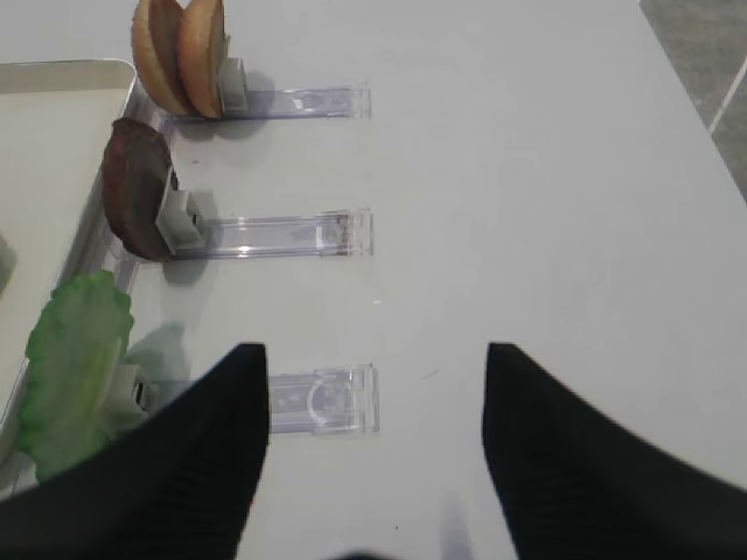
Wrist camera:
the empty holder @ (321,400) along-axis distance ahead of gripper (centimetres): 16.2
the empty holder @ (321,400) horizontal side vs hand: left
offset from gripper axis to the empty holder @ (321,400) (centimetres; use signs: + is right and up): -2.9, -11.0
